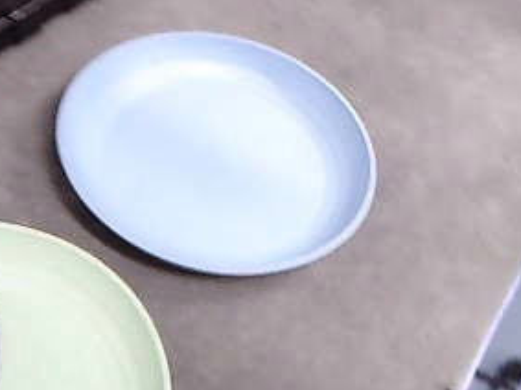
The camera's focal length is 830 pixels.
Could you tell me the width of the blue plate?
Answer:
204 mm
